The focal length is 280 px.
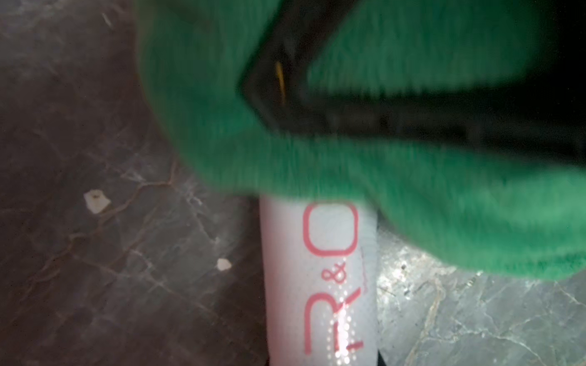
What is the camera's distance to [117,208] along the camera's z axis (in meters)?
0.10

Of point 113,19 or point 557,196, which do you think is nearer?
point 557,196

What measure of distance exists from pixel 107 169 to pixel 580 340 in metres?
0.19

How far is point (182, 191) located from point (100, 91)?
0.126ft

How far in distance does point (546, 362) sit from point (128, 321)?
15.8 cm

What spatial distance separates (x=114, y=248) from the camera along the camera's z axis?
0.315 feet

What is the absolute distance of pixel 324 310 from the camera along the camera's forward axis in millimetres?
68

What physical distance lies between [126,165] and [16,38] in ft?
0.15

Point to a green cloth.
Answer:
(445, 212)

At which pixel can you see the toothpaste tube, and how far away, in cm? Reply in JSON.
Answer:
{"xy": [320, 290], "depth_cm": 6.9}

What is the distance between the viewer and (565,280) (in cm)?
10.0

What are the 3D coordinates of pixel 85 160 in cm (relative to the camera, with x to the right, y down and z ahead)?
(-6.4, -0.6, 9.7)

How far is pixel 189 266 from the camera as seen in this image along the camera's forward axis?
0.10m

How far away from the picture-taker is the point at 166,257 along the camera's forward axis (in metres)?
0.10

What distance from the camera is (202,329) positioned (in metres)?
0.10

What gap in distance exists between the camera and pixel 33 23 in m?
0.10

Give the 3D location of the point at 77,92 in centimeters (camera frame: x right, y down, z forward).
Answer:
(-6.7, -2.6, 9.8)

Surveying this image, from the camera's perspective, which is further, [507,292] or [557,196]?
[507,292]
